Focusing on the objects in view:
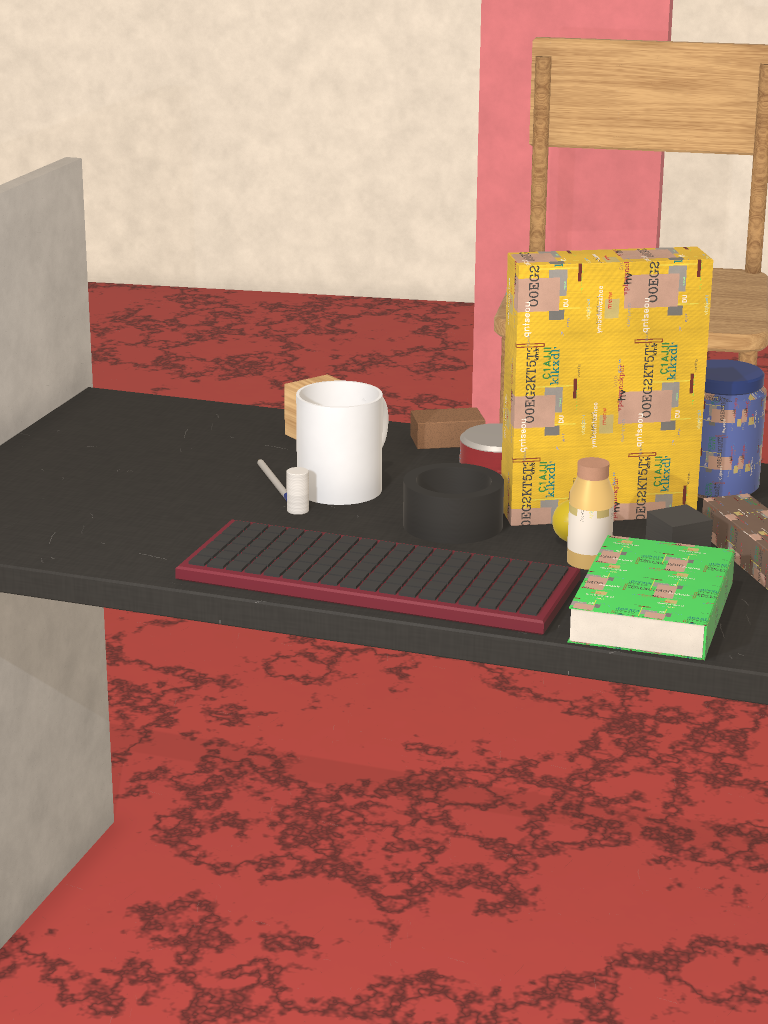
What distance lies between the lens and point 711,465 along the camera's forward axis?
6.876ft

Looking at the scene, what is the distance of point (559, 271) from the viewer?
195.2 centimetres

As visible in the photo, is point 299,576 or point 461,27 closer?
point 299,576

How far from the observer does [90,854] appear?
2.61 metres

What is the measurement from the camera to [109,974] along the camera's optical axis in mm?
2363

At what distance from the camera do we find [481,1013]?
2297 millimetres

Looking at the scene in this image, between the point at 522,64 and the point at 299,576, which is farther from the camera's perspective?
the point at 522,64

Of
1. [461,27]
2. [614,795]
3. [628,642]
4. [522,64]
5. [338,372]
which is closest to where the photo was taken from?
[628,642]

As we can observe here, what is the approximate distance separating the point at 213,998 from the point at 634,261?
97.8cm

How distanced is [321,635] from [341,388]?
1.220 feet

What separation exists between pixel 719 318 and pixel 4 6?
2.45 m

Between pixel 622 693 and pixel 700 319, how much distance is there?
1.15 meters

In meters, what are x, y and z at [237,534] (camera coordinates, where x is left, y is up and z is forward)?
(0.142, -0.022, 1.975)

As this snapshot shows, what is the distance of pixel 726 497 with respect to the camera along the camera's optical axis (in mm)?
2015

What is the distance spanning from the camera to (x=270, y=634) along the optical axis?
3235 millimetres

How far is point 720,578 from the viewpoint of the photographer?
6.031 feet

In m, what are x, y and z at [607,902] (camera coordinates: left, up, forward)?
(-0.276, -0.483, 2.513)
